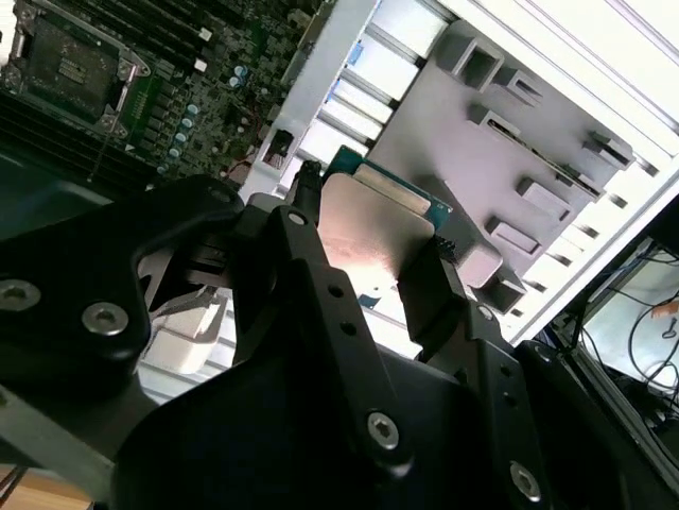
<question>Looking at this photo, is point (547, 70) or point (444, 335) farther from where the picture was taken? Answer in a sentence.</question>
<answer>As for point (547, 70) and point (444, 335), the farther away is point (547, 70).</answer>
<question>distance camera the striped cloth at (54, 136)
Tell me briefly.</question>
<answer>This photo doesn't show any striped cloth.</answer>
